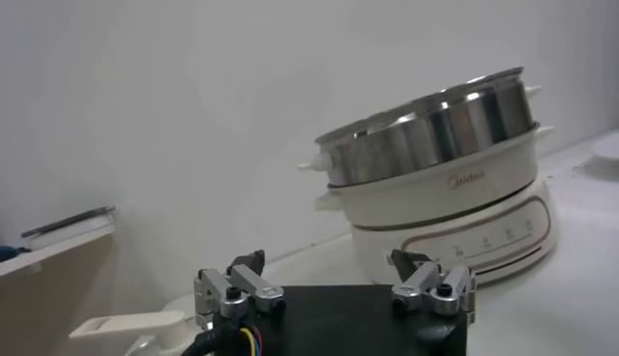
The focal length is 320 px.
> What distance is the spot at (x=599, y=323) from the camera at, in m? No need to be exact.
0.26 m
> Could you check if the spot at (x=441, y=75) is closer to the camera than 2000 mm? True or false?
True
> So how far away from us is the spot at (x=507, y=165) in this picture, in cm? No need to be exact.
35 cm
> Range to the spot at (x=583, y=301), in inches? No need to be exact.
11 in
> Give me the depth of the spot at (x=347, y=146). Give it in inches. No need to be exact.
16 in
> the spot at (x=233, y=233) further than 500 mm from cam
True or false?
True
